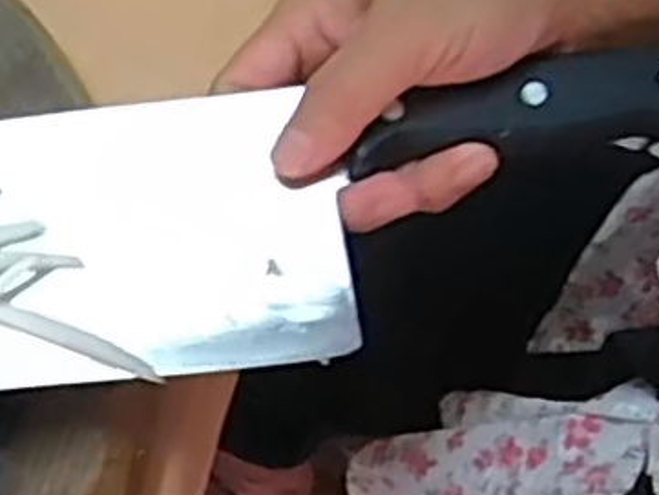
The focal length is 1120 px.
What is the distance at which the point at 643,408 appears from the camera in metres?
0.40

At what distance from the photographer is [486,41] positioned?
317mm

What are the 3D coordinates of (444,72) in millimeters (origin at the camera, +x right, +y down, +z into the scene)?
(32, -49, 321)

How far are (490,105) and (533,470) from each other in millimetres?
160

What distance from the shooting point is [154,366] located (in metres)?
0.31

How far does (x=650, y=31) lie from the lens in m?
0.36

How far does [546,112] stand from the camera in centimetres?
33.3

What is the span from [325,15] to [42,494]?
170 mm

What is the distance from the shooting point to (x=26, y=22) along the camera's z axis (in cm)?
38.9

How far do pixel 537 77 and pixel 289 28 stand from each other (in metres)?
0.07

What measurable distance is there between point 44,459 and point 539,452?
0.19m

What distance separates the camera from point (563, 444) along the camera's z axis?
42.2 centimetres

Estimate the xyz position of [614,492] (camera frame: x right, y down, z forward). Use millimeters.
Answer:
(98, 85, 393)

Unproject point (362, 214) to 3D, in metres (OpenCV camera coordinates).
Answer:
(0.009, -0.009, 0.330)

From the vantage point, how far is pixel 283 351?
316 mm

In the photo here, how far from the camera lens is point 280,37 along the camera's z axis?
33.6cm

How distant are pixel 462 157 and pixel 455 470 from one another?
0.17 m
